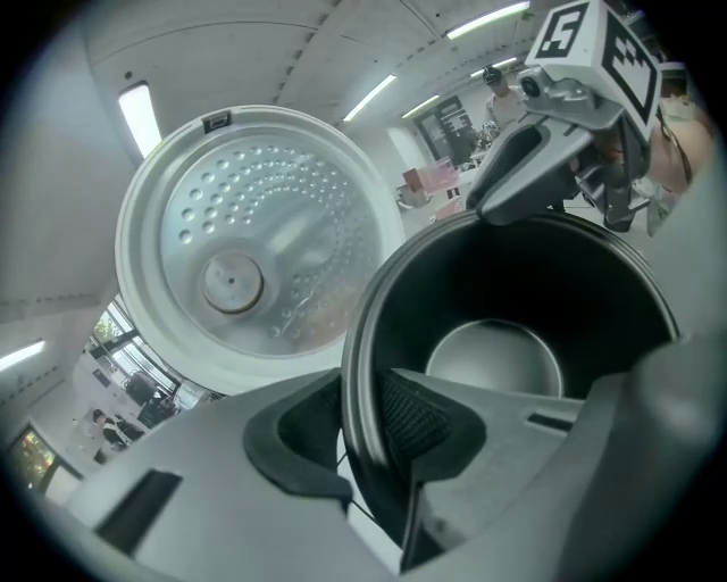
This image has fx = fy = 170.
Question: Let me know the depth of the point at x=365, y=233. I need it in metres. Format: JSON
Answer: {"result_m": 0.181}

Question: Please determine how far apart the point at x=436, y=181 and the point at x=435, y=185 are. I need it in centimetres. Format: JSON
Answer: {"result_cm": 5.5}

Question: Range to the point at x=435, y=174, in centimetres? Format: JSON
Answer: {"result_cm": 168.3}

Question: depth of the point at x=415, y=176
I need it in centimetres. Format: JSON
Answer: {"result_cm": 418.7}

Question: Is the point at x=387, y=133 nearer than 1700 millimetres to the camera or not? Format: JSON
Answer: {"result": false}

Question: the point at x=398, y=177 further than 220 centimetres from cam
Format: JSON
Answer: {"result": true}

